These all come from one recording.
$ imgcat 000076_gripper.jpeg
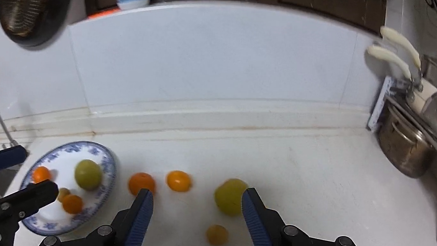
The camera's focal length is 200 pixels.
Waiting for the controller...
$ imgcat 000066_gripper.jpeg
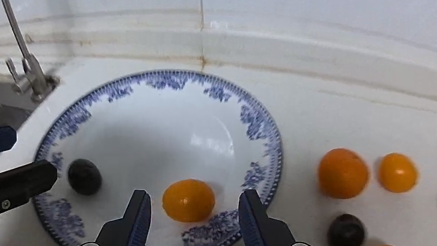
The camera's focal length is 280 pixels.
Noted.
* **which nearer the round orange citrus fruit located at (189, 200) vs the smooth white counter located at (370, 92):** The round orange citrus fruit.
